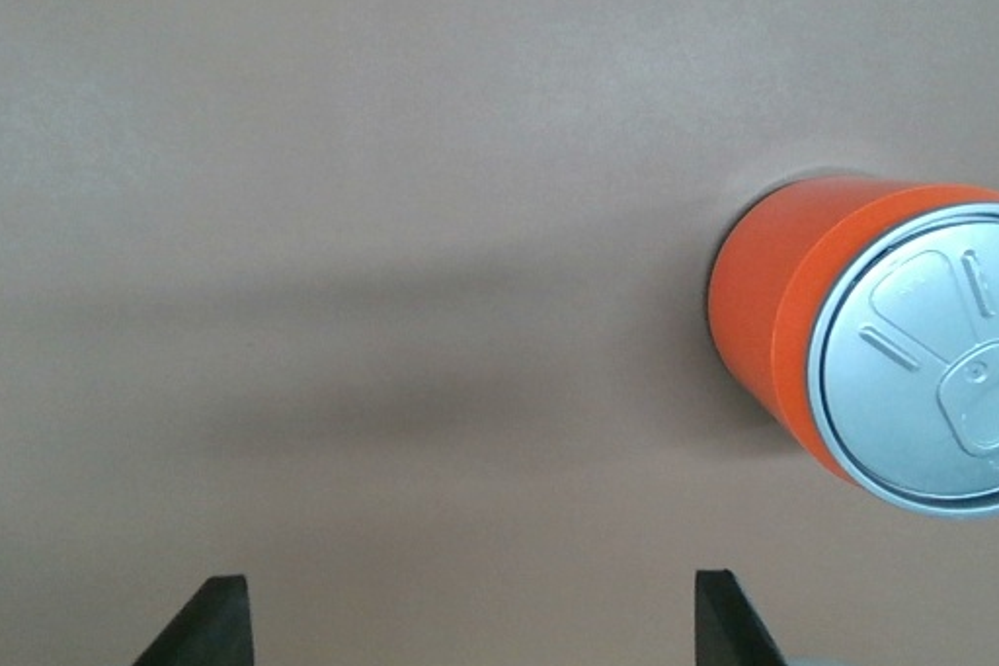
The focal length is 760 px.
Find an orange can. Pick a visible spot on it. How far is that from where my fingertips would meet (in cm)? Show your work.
Where the fingertips would meet: at (474, 582), depth ~ 16.4 cm
Orange can: at (937, 334), depth ~ 37.7 cm
Ahead = object depth - fingertip depth = 37.7 - 16.4 = 21.3 cm
Right of the fingertips ~ 21.9 cm
Down from the fingertips ~ -4.6 cm
Distance = sqrt(ahead**2 + right**2 + down**2) = sqrt(21.3**2 + 21.9**2 + (-4.6)**2) = 30.9 cm
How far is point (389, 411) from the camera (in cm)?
61.0
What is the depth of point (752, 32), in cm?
54.3
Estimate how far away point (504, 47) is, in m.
0.552
